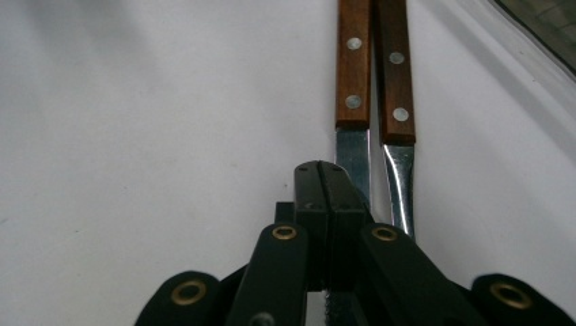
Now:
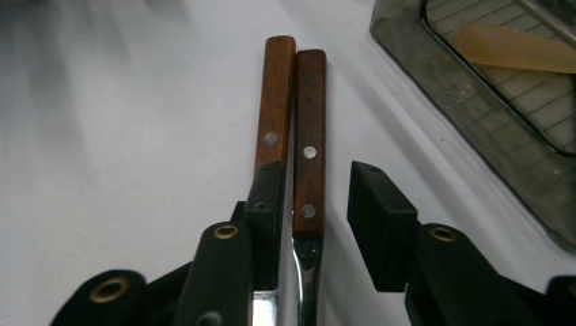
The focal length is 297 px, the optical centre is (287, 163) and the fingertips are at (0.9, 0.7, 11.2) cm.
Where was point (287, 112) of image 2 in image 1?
[369, 17]
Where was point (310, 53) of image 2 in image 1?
out of view
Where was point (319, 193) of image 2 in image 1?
[409, 97]
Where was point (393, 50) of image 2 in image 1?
out of view
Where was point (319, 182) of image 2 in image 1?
[409, 87]
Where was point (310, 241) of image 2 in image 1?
[401, 146]
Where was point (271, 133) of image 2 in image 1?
[354, 39]
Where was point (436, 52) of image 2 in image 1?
out of view
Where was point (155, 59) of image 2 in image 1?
out of view
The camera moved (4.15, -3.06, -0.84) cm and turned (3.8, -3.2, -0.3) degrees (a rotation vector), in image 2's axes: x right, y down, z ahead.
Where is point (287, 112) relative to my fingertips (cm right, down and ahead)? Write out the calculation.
In image 1: (369, 17)
Lens distortion: small
Corrected for the turn = (369, 17) rotated by (-3.8, 3.2, 0.3) degrees = (385, 39)
Shift in x = 385 - 287 = 98 px
Pixels from centre = 385 - 287 = 98 px
Depth = (focal length × move right - pixels from centre × move ahead) / shift = (297 × 4.15 - 98 × (-0.84)) / 98 = (1232.55 - (-82.32)) / 98 = 1314.87 / 98 = 13.4 cm
Right of the camera = (x - centre x) × depth / focal length = (287 - 287) × 13.4 / 297 = 0.0 cm
Down from the camera = (y - centre y) × depth / focal length = (112 - 163) × 13.4 / 297 = -2.3 cm
Offset = (right, down, depth) - fingertips = (0.0, -2.3, 13.4) - (0.9, 0.7, 11.2) = (-0.9, -3.0, 2.2) cm
Between the fingers? no
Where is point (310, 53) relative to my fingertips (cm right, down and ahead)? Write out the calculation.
In image 1: out of view, so can't triangulate
Depth ≈ 15.4 cm
Right of the camera = (x - centre x) × depth / focal length = (310 - 287) × 15.4 / 297 = 1.2 cm
Down from the camera = (y - centre y) × depth / focal length = (53 - 163) × 15.4 / 297 = -5.7 cm
Offset = (right, down, depth) - fingertips = (1.2, -5.7, 15.4) - (0.9, 0.7, 11.2) = (0.3, -6.4, 4.2) cm
Between the fingers? no
